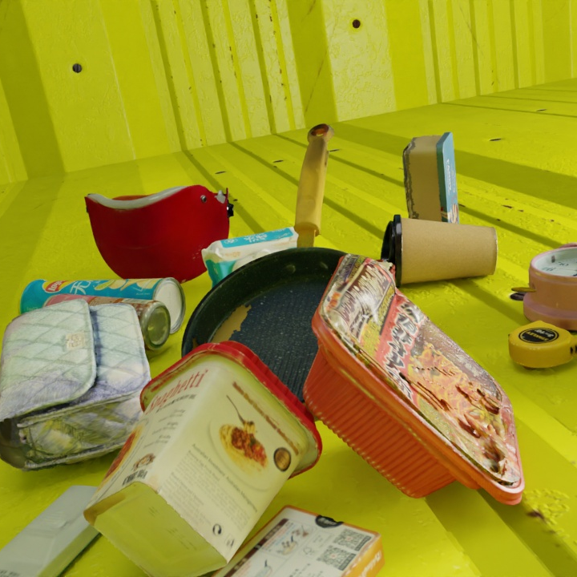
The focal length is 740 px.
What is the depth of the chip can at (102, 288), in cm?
93.5
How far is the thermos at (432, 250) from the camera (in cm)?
92.5
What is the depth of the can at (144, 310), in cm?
85.5
